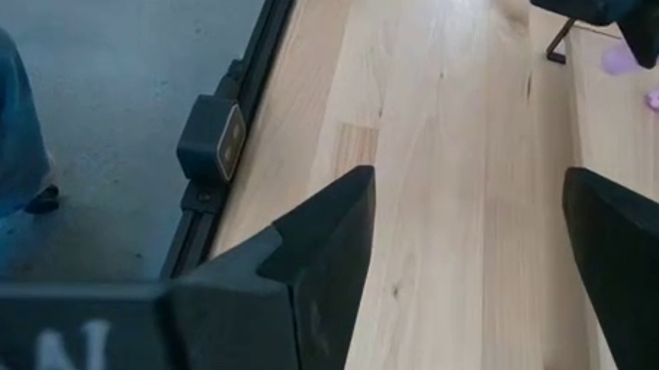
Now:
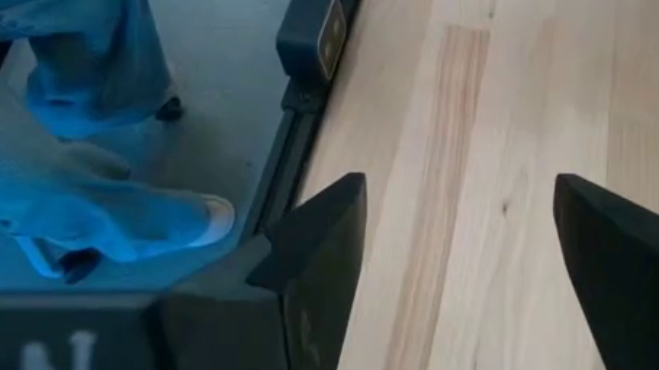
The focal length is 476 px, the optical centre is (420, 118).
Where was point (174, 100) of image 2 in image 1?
[51, 191]
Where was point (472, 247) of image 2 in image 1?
[366, 331]
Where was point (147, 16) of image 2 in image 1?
[26, 105]
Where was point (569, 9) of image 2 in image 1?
[447, 107]
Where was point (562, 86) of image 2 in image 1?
[443, 175]
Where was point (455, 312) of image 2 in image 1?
out of view
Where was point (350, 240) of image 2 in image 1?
on the gripper
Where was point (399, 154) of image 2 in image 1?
hidden
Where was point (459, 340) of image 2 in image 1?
out of view
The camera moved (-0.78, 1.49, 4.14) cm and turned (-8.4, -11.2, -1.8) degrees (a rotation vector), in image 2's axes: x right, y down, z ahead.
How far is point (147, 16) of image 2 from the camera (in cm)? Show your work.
Match in image 1: (26, 105)
Lens distortion: small
Without the rotation = (26, 105) rotated by (8.4, 11.2, 1.8) degrees = (160, 31)
Disparity in y = 31 − 16 = 15 px
Pixels from centre = 31 − 118 = -87 px
Depth = (focal length × move down − pixels from centre × move ahead) ÷ disparity = (476 × 1.49 − (-87) × 4.14) ÷ 15 = (709.24 − (-360.18)) ÷ 15 = 1069.42 ÷ 15 = 71.3 cm
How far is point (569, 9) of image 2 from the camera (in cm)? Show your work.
Match in image 1: (447, 107)
Lens distortion: small
Without the rotation = (447, 107) rotated by (8.4, 11.2, 1.8) degrees = (545, 37)
Disparity in y = 37 − 9 = 28 px
Pixels from centre = 37 − 118 = -81 px
Depth = (focal length × move down − pixels from centre × move ahead) ÷ disparity = (476 × 1.49 − (-81) × 4.14) ÷ 28 = (709.24 − (-335.34)) ÷ 28 = 1044.58 ÷ 28 = 37.3 cm
